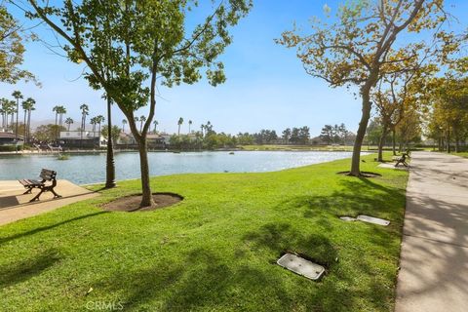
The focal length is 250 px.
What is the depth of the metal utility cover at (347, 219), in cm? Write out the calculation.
Edge pixels: (339, 217), (356, 219)
Real size ≈ 42.7 cm
Size in pixels = √((356 − 339)² + (219 − 217)²) = 17 px
Depth = focal length × real size / size in pixels = 250 × 42.7 / 17 = 627.9 cm
